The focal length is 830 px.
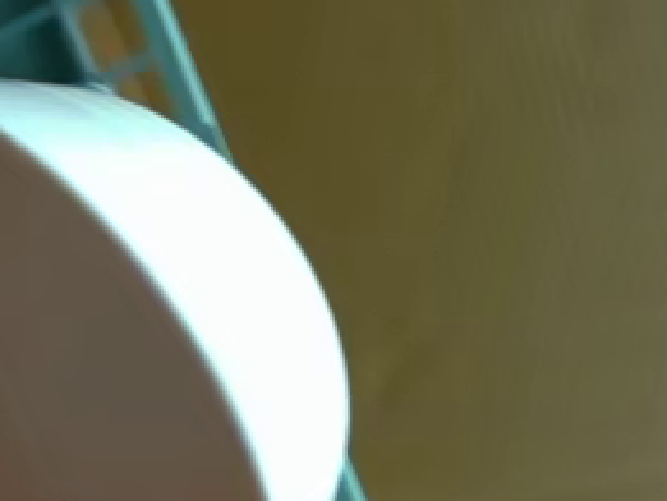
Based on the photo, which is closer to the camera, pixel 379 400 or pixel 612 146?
pixel 612 146

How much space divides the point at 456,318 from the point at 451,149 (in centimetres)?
9.9

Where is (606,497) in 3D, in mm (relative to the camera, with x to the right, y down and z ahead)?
(163, 148, 505)

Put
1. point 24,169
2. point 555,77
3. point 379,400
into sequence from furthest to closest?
point 379,400
point 555,77
point 24,169

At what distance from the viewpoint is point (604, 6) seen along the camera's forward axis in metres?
0.431

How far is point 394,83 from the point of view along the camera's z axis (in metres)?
0.466

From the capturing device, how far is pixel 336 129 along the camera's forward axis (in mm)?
481

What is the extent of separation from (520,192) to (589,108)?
56 millimetres

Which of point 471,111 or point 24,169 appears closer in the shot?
point 24,169

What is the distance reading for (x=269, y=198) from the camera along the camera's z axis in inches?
19.69

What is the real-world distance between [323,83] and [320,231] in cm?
8.7

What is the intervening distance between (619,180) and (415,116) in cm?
11.3

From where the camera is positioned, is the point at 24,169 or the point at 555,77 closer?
the point at 24,169

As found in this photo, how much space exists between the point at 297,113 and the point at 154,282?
15.22 inches

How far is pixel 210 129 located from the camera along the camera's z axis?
32.3cm

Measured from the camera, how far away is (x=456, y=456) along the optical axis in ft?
1.702

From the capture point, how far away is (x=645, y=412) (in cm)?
48.5

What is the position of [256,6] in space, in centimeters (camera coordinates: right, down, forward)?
(-4.4, -13.8, 47.3)

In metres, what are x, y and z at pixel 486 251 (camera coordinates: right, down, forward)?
(0.086, 0.001, 0.480)

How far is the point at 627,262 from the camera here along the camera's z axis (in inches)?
18.25

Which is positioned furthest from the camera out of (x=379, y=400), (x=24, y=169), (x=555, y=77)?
(x=379, y=400)

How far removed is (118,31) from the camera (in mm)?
314

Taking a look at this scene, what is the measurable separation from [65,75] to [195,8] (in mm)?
178
